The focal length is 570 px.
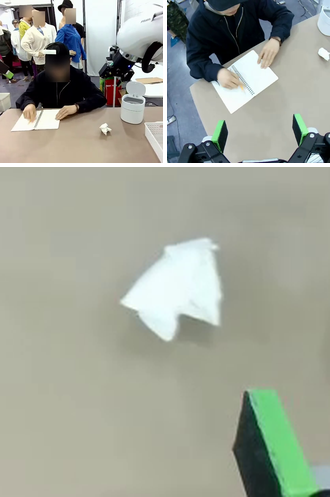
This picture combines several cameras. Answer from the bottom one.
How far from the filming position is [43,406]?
1.500 ft

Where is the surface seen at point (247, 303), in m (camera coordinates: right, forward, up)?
(0.061, 0.423, 0.020)

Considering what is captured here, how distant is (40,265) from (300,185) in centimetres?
21.1

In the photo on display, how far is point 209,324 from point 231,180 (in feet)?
0.356

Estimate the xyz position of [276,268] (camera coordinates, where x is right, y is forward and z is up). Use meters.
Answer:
(0.083, 0.417, 0.046)

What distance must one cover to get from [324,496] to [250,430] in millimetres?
32

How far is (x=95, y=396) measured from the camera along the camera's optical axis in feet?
1.474

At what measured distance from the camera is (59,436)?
458 mm

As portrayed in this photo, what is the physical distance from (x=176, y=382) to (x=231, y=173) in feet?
0.533

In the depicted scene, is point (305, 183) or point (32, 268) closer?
point (305, 183)

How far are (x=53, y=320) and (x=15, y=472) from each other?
0.447 feet

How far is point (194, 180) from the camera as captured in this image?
41.9cm

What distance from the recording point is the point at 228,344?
42.9 centimetres

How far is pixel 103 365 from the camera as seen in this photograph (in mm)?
445

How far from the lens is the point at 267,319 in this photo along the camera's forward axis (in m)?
0.422

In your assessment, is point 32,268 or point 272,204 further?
point 32,268

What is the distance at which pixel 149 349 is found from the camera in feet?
1.438

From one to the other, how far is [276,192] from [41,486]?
0.995 feet

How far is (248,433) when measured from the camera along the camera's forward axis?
0.133 m

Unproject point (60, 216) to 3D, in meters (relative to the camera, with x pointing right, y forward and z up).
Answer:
(-0.081, 0.437, 0.089)
